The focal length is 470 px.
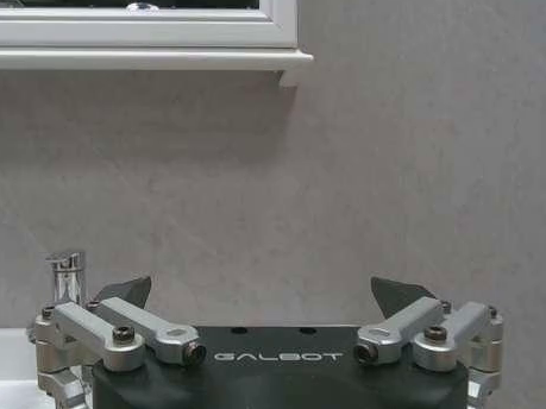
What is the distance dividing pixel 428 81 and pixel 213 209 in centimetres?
38.9

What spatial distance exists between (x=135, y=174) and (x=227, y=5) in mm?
276

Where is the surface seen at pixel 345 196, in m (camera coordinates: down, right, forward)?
(-0.012, 0.109, 0.719)

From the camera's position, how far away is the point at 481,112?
0.739 m

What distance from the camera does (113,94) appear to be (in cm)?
67.6

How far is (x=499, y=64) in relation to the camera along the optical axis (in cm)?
74.1

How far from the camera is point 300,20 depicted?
0.707 meters

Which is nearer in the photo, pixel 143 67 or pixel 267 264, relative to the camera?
pixel 143 67

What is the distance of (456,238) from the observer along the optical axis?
2.420ft

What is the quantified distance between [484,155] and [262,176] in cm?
34.9

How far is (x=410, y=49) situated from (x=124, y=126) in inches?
18.03

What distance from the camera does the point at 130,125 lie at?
67.9cm

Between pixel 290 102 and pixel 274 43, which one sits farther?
pixel 290 102

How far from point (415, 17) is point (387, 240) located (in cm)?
35.3

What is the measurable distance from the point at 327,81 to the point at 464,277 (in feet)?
1.207

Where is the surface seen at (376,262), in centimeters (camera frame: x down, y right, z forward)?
(8.7, 15.7, 72.8)

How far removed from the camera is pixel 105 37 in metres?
0.567

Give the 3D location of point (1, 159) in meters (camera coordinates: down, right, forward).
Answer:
(-0.066, -0.404, 0.659)

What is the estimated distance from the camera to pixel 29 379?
0.639 metres

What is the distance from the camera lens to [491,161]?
0.741 meters

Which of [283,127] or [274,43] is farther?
[283,127]
